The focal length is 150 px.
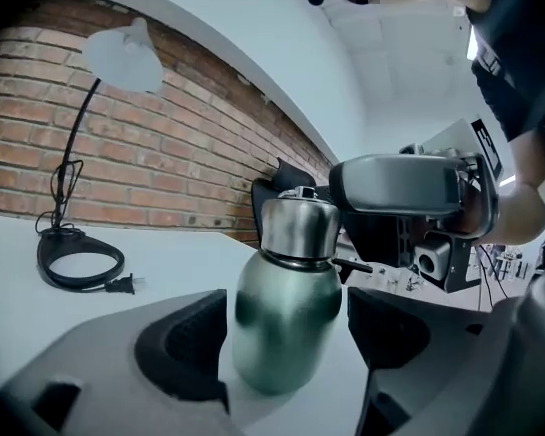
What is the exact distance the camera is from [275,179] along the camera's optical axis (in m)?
0.678

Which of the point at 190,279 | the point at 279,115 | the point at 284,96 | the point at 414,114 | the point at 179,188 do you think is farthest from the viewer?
the point at 414,114

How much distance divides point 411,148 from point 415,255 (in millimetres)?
112

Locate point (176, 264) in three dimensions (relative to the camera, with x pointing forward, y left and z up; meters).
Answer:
(0.272, 0.191, -0.091)

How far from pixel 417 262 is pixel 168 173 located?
62.6 cm

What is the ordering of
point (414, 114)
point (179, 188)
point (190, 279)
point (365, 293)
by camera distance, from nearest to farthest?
point (365, 293) < point (190, 279) < point (179, 188) < point (414, 114)

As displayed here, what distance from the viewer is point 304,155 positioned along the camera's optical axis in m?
1.035

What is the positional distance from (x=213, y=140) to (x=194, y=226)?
0.339 meters

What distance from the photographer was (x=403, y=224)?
0.117 meters

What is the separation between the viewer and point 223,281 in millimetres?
260

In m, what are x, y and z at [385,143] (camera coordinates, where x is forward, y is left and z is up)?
(1.817, -1.725, 1.178)

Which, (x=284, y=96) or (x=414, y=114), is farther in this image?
(x=414, y=114)

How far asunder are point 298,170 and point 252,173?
0.264m

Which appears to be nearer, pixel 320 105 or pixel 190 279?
pixel 190 279

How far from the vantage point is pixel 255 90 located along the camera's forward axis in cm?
61.8

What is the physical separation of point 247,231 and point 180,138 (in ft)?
1.625

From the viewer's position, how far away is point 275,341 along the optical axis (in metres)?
0.076

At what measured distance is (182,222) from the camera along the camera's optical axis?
515 mm

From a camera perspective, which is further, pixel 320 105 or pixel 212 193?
pixel 320 105

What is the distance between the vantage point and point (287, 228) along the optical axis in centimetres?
8.2

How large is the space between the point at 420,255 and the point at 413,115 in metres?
3.076

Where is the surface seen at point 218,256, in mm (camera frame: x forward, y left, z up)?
(366, 136, -95)

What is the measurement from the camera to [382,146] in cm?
184.3
